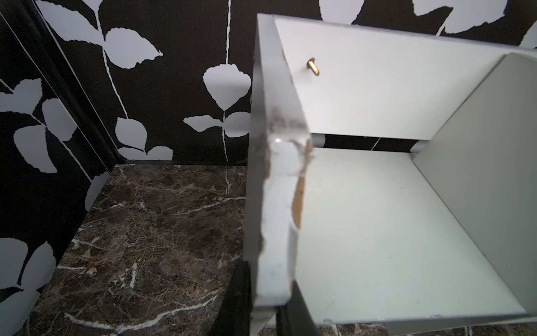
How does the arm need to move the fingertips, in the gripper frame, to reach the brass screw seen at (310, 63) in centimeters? right 3.4 cm / up 8.6 cm / forward 9.1 cm
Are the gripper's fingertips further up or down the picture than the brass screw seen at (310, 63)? down
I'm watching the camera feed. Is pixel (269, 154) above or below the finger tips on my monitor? above
